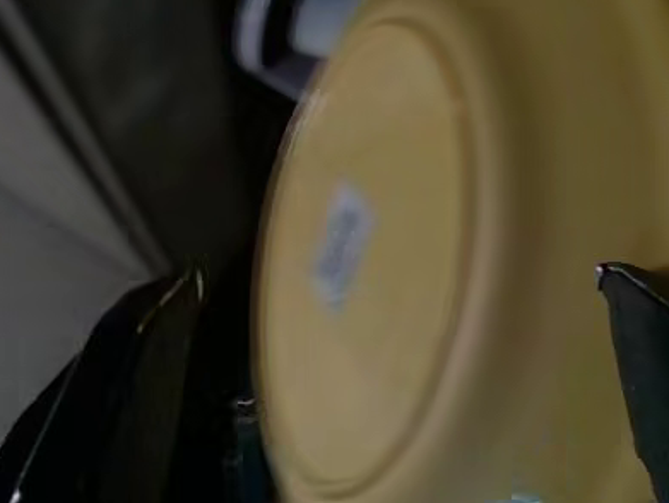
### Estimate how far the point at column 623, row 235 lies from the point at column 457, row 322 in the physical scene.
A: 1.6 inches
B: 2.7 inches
A: 1.6 inches

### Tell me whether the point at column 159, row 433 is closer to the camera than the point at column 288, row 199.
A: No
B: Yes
B: Yes

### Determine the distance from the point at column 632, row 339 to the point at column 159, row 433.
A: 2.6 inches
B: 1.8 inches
A: 2.6 inches

